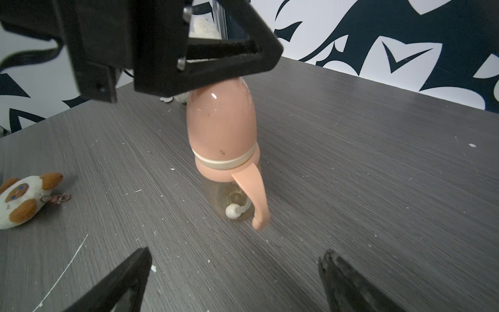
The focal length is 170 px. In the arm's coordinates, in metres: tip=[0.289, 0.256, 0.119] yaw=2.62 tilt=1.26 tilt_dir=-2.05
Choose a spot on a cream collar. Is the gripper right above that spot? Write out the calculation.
Cream collar: at (224, 163)
Spot straight below the gripper: (254, 296)
Gap right in the picture: about -0.012 m
Gap up in the picture: about 0.060 m
Picture right, in the arm's axes = (cos(yaw), sin(yaw)) = (cos(2.62), sin(2.62)) = (-0.867, 0.498)
Picture up, in the arm's axes = (-sin(yaw), cos(yaw)) = (-0.498, -0.867)
Move = gap right * picture right + gap up * picture up = -0.012 * (-0.867, 0.498) + 0.060 * (-0.498, -0.867) = (-0.019, -0.058) m
New position = tip + move = (0.289, 0.256) + (-0.019, -0.058) = (0.270, 0.198) m
Distance to move = sqrt((-0.019)^2 + (-0.058)^2) = 0.061 m
Lined up (within 0.02 m)? 0.061 >= 0.02, so no
